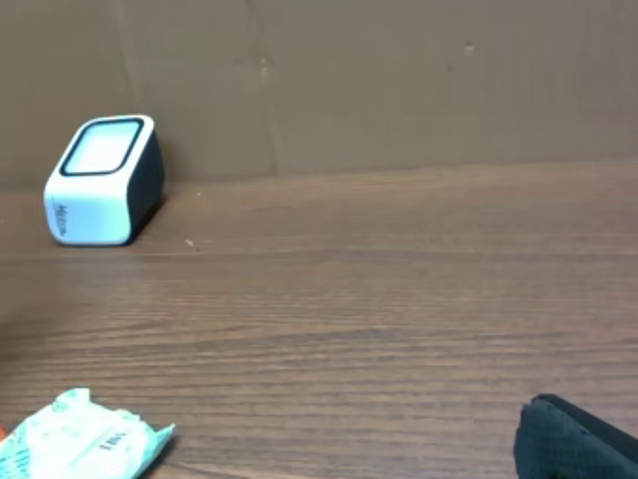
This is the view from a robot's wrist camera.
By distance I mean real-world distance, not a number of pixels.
Prompt: How far from the spot at [631, 97] is the spot at [525, 362]?
Response: 0.316m.

Prompt: Which has the larger depth value, the spot at [233, 396] or the spot at [385, 307]?
Response: The spot at [385, 307].

Prompt: Of the spot at [114, 165] and the spot at [474, 426], which lies nearer to the camera?
Response: The spot at [474, 426].

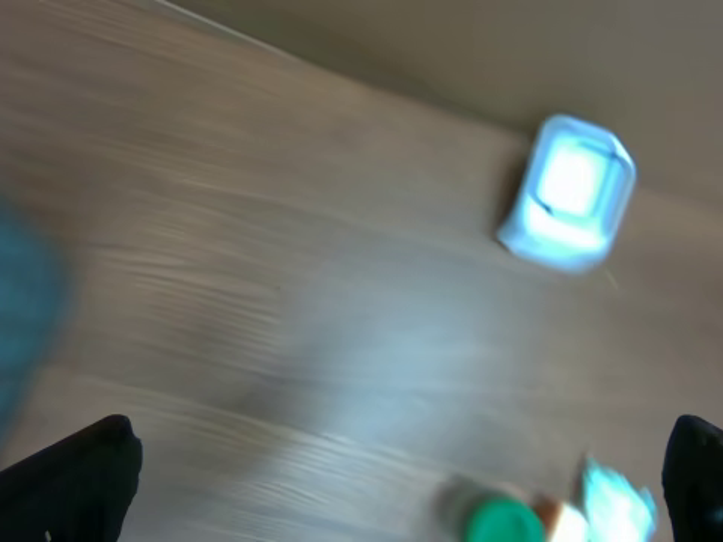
Prompt: How far from the spot at [636, 363] is the spot at [582, 462]?
Response: 0.126m.

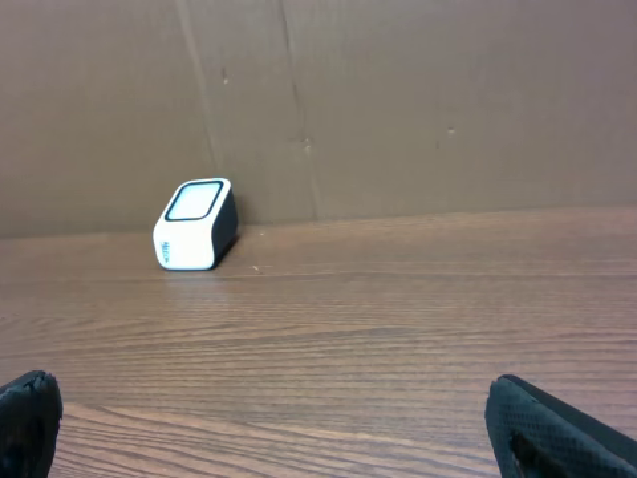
Prompt: How far from the spot at [124, 112] is the spot at [289, 316]?
Response: 0.453m.

